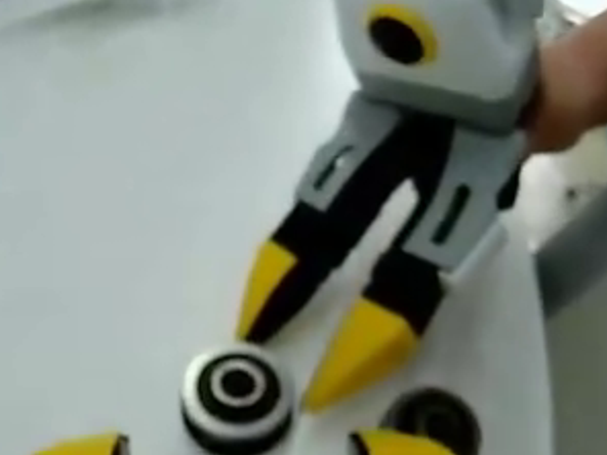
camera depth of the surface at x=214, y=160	0.301 m
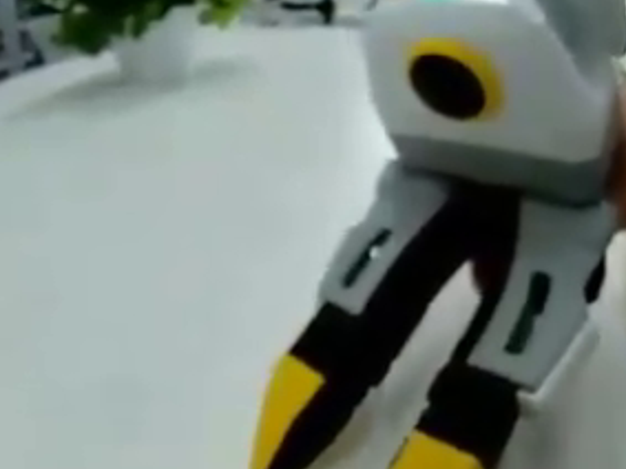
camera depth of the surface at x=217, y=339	0.207 m
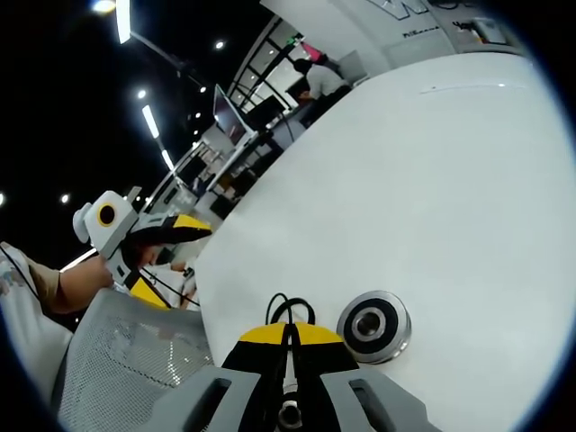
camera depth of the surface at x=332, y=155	0.318 m
